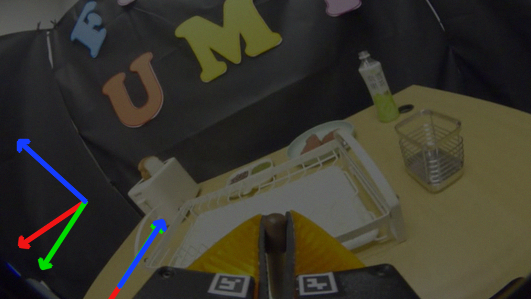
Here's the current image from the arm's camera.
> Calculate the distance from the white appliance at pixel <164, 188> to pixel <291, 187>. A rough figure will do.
around 345 millimeters
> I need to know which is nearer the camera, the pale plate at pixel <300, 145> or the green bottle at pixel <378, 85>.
the green bottle
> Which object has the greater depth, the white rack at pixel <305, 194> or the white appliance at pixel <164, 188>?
the white appliance
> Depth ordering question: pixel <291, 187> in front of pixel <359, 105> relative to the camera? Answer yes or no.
yes
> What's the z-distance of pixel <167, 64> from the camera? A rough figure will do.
around 748 millimeters
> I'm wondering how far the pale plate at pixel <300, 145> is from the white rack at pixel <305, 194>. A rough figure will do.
around 261 millimeters
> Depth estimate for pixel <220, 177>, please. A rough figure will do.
around 835 millimeters
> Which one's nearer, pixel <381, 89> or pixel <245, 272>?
pixel <245, 272>
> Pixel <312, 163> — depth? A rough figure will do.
around 519 millimeters
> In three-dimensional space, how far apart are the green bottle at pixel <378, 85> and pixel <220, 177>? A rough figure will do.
around 660 millimeters
